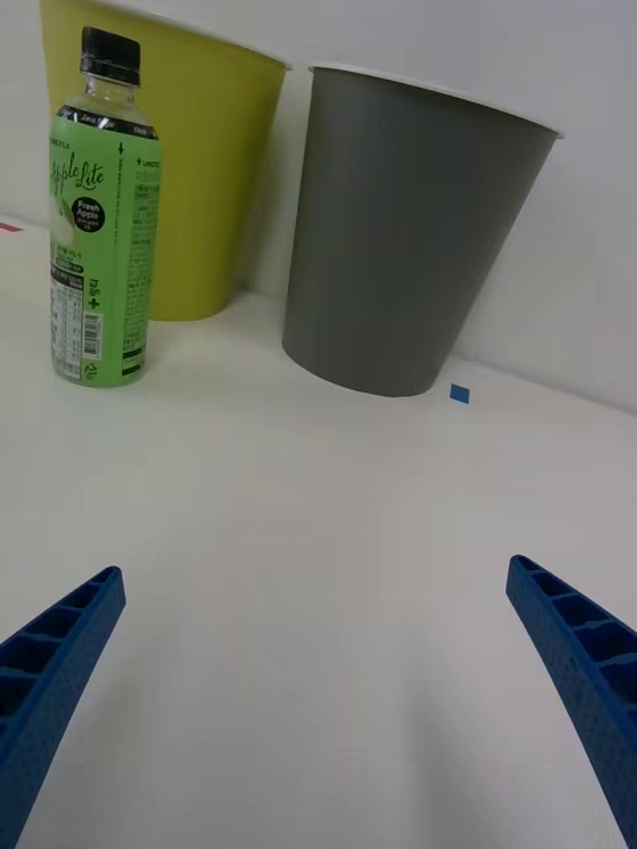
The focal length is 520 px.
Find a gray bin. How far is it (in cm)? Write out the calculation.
Pixel: (405, 240)
Edges: (346, 386), (439, 92)
Apparent size = sqrt((439 - 346)**2 + (386 - 92)**2) = 308 px
Actual size ~ 22.5 cm
Distance = focal length * actual size / apparent size = 520 * 22.5 / 308 = 38.0 cm
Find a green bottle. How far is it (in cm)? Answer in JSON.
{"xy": [100, 219], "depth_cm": 30.1}
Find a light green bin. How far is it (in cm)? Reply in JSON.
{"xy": [199, 174], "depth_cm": 41.9}
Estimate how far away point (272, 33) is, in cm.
49.5
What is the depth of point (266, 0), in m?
0.485
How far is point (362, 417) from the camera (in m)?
0.419
